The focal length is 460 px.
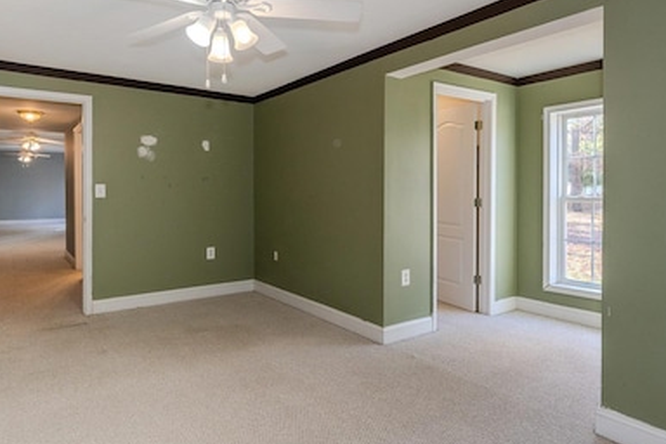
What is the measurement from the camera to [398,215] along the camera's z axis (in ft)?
12.2

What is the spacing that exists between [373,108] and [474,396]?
2132 millimetres

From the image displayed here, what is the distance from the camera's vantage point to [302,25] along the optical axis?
9.64 feet

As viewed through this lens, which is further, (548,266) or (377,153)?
(548,266)

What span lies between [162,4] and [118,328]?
2.65 meters

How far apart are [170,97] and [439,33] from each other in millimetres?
2835

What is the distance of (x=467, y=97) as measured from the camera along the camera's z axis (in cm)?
422

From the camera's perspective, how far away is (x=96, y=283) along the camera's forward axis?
4.26 meters

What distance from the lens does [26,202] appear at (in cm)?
1284

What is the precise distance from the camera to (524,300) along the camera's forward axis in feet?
15.5

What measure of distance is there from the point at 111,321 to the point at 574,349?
3.76 metres

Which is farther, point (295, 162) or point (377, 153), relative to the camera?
point (295, 162)

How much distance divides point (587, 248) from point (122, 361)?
3.97 m

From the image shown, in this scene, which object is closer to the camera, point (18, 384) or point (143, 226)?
point (18, 384)

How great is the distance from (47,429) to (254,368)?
1.22 meters

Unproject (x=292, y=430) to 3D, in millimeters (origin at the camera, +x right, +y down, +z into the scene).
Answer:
(-212, 1026, 2382)

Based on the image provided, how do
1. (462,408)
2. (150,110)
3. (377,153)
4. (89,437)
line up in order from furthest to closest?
1. (150,110)
2. (377,153)
3. (462,408)
4. (89,437)

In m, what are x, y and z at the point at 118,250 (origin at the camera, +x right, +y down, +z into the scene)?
(-2.08, 0.26, 4.39)

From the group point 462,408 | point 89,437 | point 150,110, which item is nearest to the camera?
point 89,437

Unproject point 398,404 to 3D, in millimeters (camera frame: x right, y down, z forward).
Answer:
(351, 1006, 2702)

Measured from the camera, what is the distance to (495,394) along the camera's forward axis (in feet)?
9.44

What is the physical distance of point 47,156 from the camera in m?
12.9

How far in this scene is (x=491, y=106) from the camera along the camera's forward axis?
438 cm
